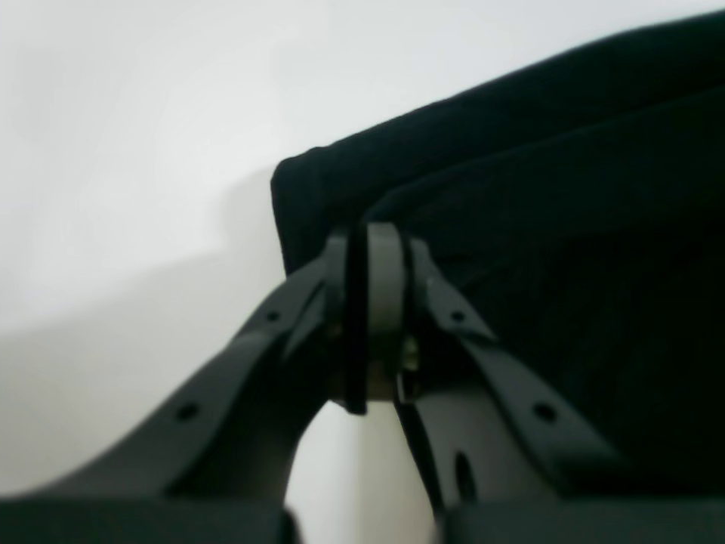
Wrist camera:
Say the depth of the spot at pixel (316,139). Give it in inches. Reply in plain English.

Relative to the camera, the spot at pixel (316,139) sits at a depth of 6.4 in.

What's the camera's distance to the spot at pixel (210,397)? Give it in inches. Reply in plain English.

Measured from the camera, the spot at pixel (210,397) is 2.6 in away.

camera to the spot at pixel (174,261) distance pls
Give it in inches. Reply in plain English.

Relative to the camera, the spot at pixel (174,261) sits at a depth of 7.4 in.

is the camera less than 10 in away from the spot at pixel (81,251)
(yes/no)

Yes

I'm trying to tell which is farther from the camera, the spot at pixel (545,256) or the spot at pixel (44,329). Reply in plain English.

Comparing how far the spot at pixel (545,256) and the spot at pixel (44,329) are from the camera, the farther is the spot at pixel (44,329).

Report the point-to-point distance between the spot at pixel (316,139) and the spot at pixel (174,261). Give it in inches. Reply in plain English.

Measured in 3D, the distance from the spot at pixel (316,139) to the spot at pixel (174,261) is 3.4 in.

